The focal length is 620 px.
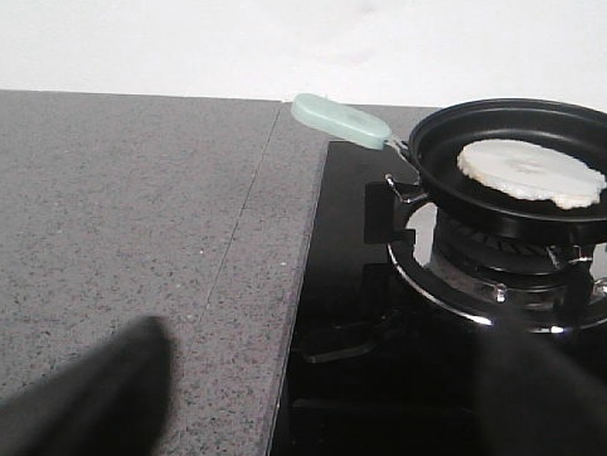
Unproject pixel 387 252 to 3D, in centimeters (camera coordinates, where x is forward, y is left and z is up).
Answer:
(44.8, -6.1, -1.8)

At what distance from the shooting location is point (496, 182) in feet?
1.188

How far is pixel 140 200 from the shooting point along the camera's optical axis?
519 millimetres

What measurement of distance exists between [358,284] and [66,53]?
0.455 m

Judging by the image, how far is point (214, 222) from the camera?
49.1cm

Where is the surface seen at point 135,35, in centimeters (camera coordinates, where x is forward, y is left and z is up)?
(66.6, 17.6, 20.2)

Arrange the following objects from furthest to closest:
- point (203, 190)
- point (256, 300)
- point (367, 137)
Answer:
point (203, 190)
point (256, 300)
point (367, 137)

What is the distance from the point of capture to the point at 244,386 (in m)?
0.352

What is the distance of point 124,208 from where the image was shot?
1.669ft

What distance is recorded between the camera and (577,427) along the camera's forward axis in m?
0.085

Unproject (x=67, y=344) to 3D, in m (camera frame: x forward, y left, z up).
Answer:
(0.384, 0.141, -0.070)

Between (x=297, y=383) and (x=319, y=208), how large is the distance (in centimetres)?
18.3

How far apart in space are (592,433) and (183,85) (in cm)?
66.1

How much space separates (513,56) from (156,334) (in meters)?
0.613

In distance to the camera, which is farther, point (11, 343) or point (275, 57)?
point (275, 57)

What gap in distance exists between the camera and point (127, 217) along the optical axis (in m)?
0.498

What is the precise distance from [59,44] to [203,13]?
16.3 centimetres

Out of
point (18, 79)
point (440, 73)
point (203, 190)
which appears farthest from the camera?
point (18, 79)

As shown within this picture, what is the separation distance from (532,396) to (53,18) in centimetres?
68.5

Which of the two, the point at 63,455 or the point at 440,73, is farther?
the point at 440,73

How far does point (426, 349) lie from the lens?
0.367 metres

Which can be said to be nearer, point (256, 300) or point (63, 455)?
point (63, 455)

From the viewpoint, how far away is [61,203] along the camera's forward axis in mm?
517
